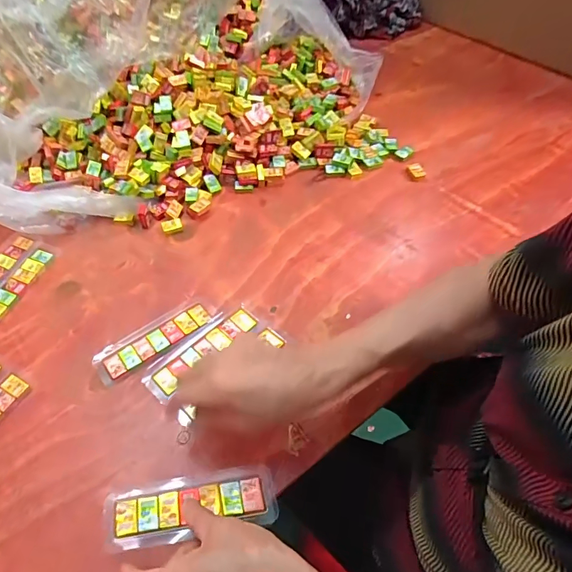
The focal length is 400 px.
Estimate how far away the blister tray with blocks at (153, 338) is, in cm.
42.6
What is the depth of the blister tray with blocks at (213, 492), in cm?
33.1
